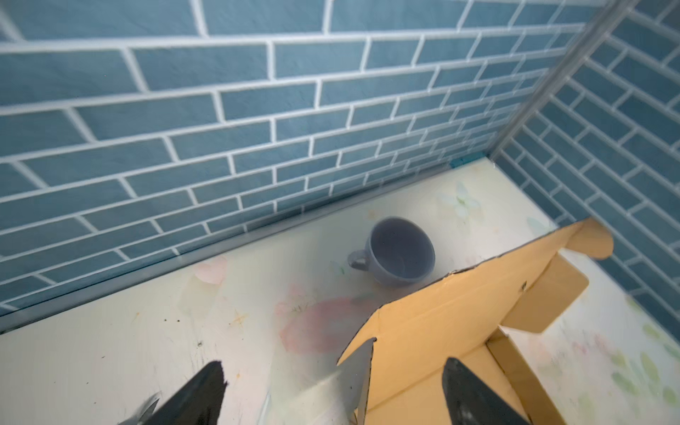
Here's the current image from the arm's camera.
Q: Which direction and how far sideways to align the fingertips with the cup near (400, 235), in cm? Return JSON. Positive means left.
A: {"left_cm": -12.9}
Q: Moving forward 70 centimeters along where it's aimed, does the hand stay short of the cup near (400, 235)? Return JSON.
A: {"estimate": false}
